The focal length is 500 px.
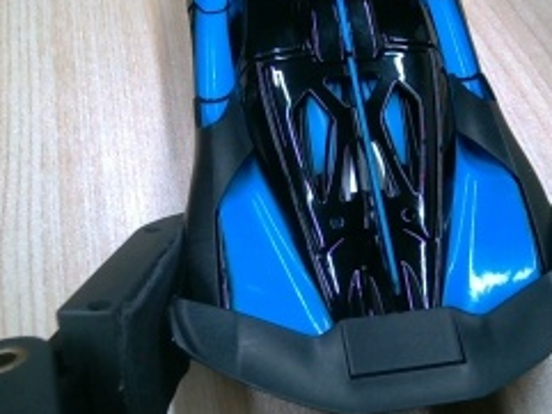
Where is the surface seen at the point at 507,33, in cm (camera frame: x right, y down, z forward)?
(6.9, -5.2, 14.1)

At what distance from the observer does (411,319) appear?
66mm

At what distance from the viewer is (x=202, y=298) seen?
0.253 ft

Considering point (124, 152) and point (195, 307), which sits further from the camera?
point (124, 152)

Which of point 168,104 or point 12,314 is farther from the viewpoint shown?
point 168,104

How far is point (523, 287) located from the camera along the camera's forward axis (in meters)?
0.072

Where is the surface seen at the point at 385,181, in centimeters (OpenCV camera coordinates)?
(1.8, -0.4, 7.8)

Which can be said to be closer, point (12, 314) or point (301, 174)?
point (301, 174)

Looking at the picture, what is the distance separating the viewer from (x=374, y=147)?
0.080 metres

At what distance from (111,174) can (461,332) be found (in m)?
0.092

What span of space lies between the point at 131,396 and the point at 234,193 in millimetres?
33

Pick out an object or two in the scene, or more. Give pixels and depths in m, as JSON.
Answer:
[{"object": "car", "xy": [349, 104], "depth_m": 0.083}]

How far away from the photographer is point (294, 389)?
64mm

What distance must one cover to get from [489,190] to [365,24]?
36 mm

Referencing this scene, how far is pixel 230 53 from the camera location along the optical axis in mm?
93

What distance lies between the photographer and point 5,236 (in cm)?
12.0

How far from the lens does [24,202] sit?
12.4 cm
